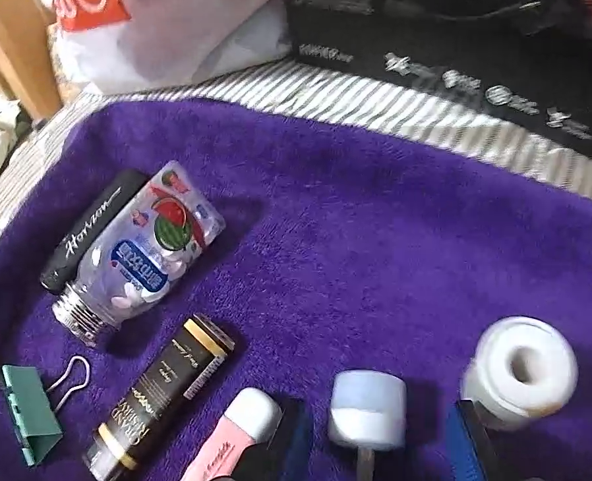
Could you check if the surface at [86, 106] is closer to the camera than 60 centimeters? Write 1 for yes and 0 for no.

1

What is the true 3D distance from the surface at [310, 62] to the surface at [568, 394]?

25.2 centimeters

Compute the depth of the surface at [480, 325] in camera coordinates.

13.4 centimeters

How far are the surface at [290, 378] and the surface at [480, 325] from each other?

7.3 centimeters

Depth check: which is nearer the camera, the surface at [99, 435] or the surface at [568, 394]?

The surface at [568, 394]

